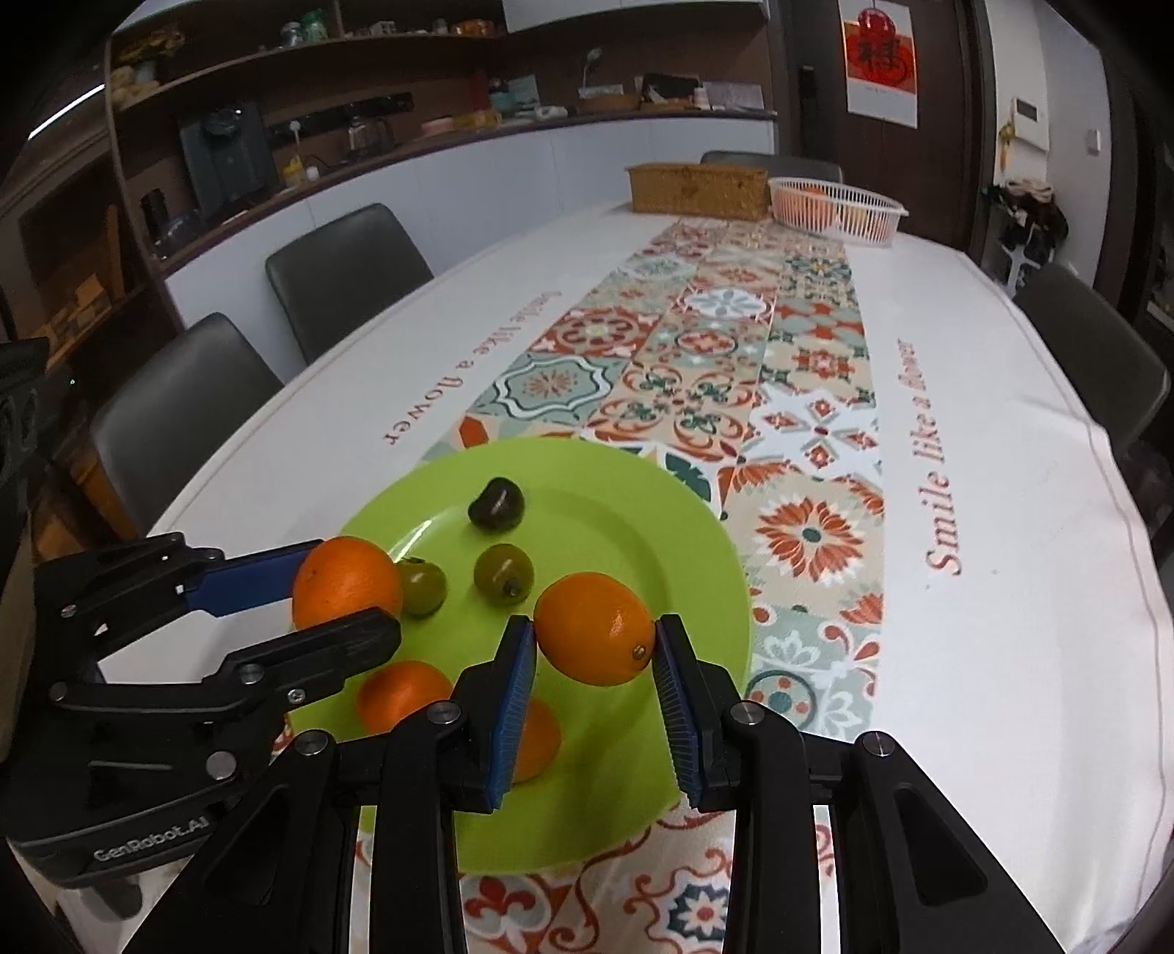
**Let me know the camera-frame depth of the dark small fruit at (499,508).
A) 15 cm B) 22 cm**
B

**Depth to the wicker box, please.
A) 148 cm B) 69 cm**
B

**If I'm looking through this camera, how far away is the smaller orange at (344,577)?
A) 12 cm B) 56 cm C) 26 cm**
A

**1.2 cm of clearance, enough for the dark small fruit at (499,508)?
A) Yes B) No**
B

